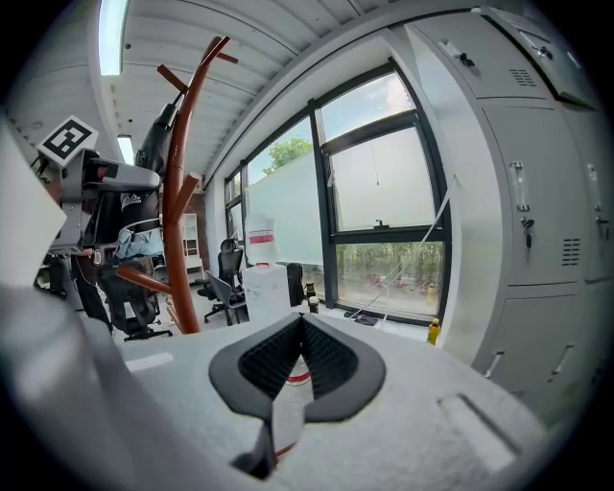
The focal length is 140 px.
Tell me how much more distant the point at <198, 198> is than the point at <345, 245>.
1) 3.15 m 2) 1.96 m
2
Give me the range from the camera to the point at <265, 261>.
1) 1.80 m 2) 1.14 m 3) 0.73 m
2
What distance separates the point at <278, 298> from the camera?
1) 8.86 m 2) 2.28 m 3) 4.50 m 4) 1.16 m
4
